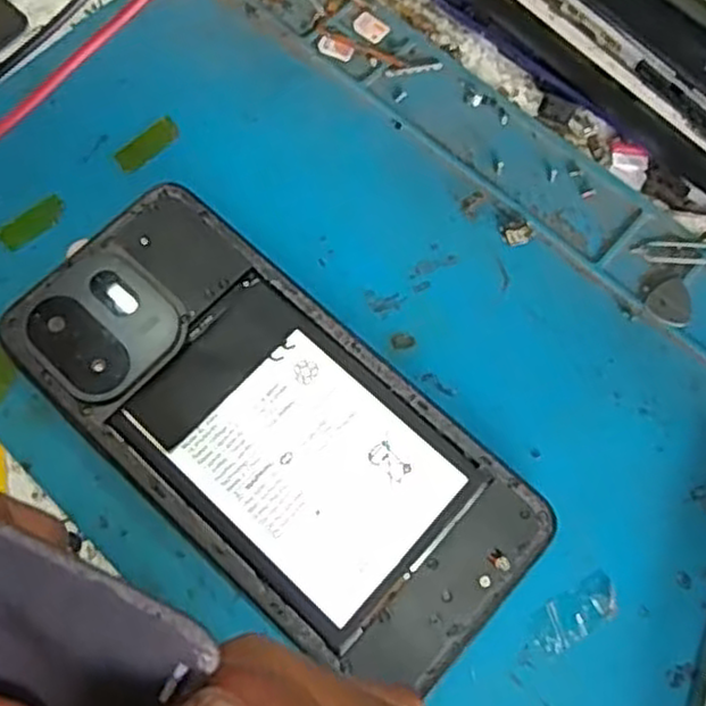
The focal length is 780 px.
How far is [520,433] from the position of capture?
0.778ft

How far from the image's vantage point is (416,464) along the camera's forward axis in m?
0.224

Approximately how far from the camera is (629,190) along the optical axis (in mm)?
266

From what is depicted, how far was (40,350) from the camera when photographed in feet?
0.758

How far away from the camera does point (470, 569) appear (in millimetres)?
215

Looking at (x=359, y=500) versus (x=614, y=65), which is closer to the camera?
(x=359, y=500)

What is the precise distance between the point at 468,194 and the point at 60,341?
13.8 centimetres

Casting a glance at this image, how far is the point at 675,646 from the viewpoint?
0.218 meters

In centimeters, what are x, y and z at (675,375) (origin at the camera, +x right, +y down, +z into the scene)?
(9.9, 0.7, 24.4)

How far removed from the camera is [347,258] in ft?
0.836

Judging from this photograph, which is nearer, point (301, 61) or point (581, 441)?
point (581, 441)

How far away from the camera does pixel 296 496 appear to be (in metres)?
0.220

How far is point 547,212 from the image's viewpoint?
26.1 centimetres

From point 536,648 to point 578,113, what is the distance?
6.98 inches

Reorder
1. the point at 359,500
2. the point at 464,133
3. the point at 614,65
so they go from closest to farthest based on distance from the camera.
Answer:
the point at 359,500
the point at 614,65
the point at 464,133

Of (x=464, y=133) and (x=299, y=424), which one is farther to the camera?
(x=464, y=133)

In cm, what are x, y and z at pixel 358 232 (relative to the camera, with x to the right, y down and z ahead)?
(0.2, -4.0, 25.8)

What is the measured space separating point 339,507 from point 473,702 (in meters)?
0.061

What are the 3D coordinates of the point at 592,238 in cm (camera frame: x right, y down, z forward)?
(7.9, -3.8, 25.9)

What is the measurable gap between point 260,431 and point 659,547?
11.9 cm

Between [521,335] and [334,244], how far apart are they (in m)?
0.067

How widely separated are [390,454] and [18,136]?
0.549ft

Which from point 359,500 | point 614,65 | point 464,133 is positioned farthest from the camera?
point 464,133
